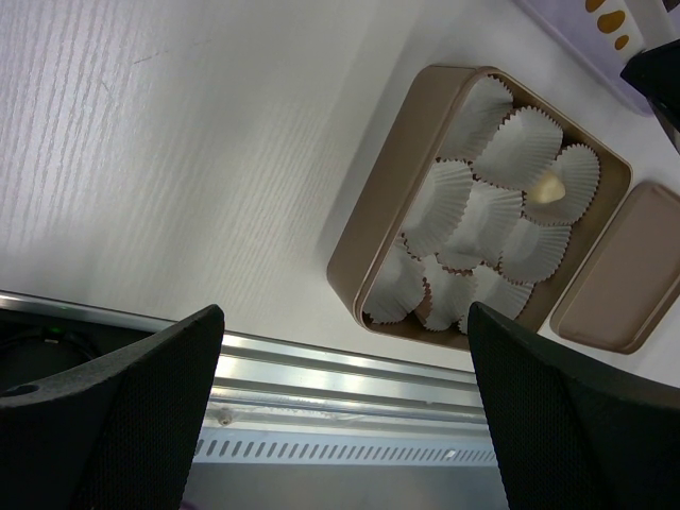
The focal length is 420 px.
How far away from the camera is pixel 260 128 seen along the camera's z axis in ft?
0.84

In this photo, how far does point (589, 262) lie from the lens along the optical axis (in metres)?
0.43

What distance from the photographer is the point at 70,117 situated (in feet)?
0.71

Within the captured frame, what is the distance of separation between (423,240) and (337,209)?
6.9cm

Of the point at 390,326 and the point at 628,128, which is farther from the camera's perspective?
the point at 628,128

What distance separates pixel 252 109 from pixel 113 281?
138mm

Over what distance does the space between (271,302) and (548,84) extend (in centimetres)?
27.1

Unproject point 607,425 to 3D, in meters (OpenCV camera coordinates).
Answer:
(0.042, 0.027, 0.067)

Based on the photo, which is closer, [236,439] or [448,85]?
[448,85]

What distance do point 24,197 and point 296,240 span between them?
0.524 ft

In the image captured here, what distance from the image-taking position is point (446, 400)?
0.45 metres

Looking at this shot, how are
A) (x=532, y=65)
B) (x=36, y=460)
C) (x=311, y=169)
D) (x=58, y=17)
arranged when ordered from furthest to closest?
(x=532, y=65), (x=311, y=169), (x=58, y=17), (x=36, y=460)

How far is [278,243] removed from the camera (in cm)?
29.4

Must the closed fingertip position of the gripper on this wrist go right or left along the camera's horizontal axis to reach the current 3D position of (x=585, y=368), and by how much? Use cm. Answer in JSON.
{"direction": "right", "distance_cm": 5.2}

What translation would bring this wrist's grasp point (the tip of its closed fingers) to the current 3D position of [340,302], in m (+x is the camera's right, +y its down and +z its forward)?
(-0.003, 0.018, 0.188)

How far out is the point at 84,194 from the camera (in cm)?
23.5

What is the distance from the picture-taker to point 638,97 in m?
0.35

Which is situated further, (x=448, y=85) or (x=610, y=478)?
(x=448, y=85)

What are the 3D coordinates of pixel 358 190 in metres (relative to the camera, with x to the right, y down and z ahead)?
(0.009, -0.047, 0.300)

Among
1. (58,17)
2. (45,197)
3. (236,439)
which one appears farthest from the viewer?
(236,439)

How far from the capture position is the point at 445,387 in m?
0.44

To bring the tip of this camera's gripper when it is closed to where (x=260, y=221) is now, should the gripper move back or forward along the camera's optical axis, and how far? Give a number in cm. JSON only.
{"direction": "forward", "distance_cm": 13.3}

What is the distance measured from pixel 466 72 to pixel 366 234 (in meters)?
0.12

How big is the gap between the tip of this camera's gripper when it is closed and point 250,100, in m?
0.16

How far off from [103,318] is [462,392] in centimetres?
35.6

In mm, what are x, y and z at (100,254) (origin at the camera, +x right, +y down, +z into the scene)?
(-150, -1, 252)

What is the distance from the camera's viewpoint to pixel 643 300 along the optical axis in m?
0.51
